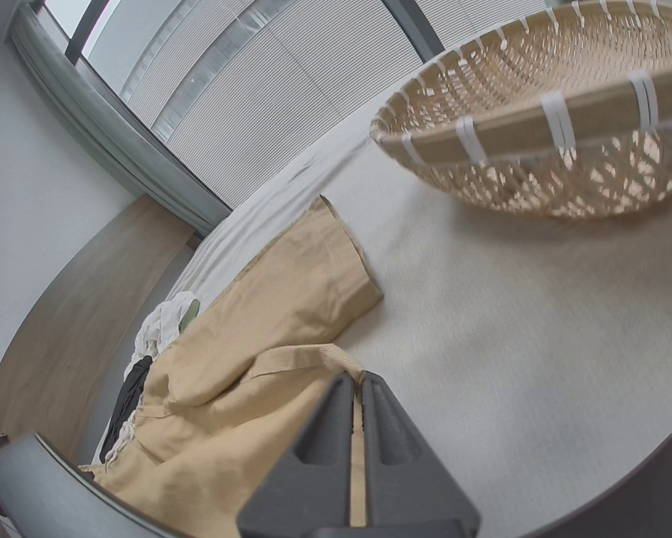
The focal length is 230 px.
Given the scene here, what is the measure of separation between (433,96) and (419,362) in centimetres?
24.4

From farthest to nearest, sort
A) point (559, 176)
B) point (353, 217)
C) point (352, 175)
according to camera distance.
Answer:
point (352, 175) → point (353, 217) → point (559, 176)

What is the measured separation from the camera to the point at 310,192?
40.9 centimetres

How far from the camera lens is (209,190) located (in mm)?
1203

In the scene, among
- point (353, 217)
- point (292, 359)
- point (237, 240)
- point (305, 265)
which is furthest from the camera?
point (237, 240)

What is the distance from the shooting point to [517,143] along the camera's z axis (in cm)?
5.5

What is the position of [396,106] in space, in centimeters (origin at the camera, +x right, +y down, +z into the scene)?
(5.4, -15.0, 18.3)

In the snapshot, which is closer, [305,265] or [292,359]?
[292,359]

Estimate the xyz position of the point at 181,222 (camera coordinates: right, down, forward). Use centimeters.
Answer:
(-94.2, -26.4, 127.1)

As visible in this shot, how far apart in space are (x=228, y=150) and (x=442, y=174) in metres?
1.252

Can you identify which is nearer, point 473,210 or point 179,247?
point 473,210

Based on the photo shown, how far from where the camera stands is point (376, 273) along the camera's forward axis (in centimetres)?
17.6

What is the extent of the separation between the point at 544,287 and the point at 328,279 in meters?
0.131

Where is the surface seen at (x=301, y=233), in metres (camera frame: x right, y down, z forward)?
(-0.041, -0.042, 0.277)

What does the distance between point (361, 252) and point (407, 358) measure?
104 mm

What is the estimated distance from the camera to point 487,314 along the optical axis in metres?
0.098

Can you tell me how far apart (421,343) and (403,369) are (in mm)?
16

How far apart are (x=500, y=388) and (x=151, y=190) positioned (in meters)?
1.593

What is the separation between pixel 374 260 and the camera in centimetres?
18.6

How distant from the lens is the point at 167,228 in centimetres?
118.4

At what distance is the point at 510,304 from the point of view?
9.2 cm

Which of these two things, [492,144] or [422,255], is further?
[422,255]

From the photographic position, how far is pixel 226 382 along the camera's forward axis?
16.6cm
